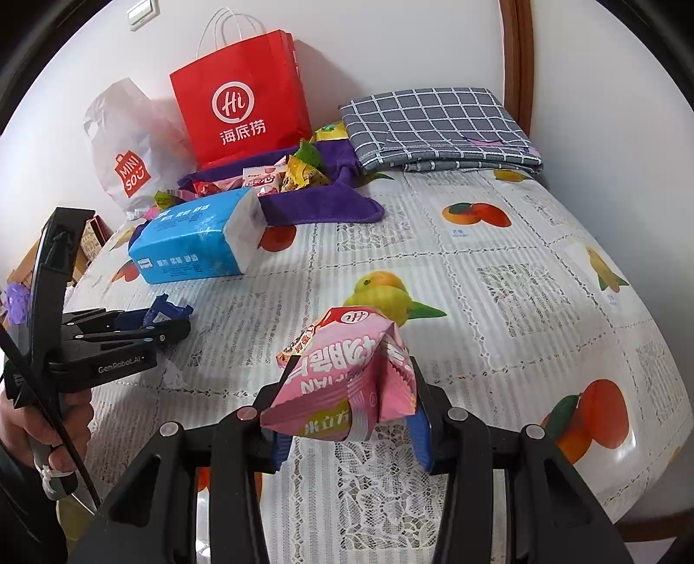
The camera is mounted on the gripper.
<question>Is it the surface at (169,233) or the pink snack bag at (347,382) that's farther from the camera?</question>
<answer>surface at (169,233)</answer>
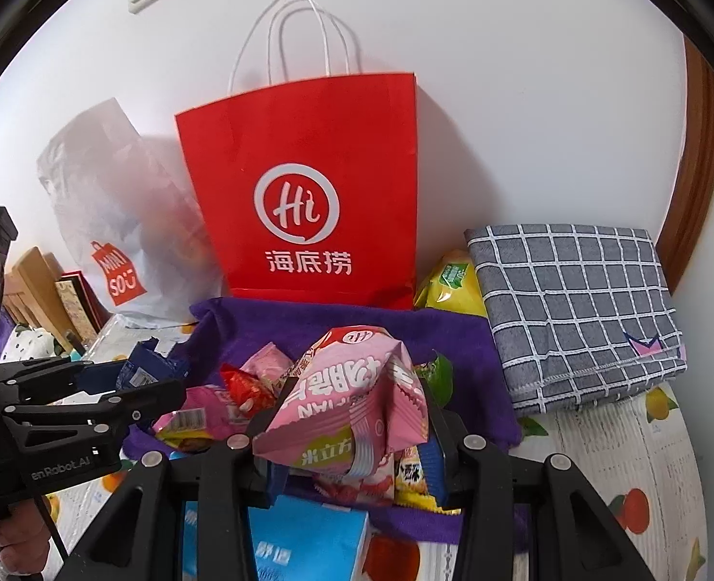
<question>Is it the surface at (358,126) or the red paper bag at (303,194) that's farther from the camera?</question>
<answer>red paper bag at (303,194)</answer>
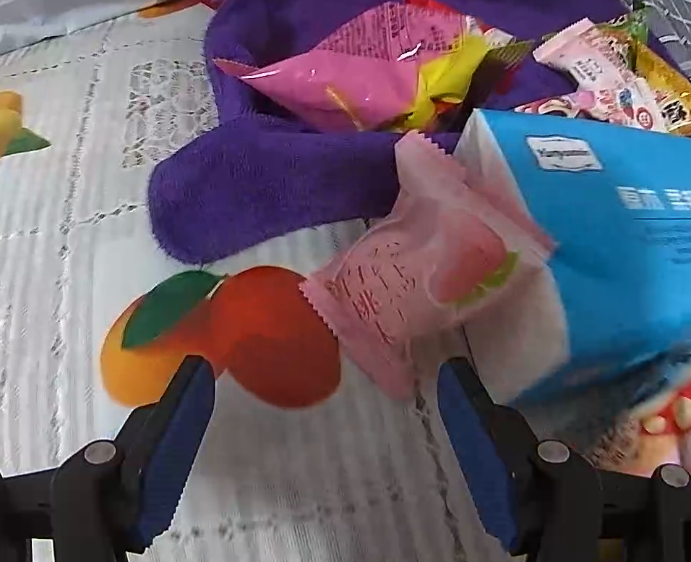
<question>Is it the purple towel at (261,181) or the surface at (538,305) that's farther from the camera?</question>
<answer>purple towel at (261,181)</answer>
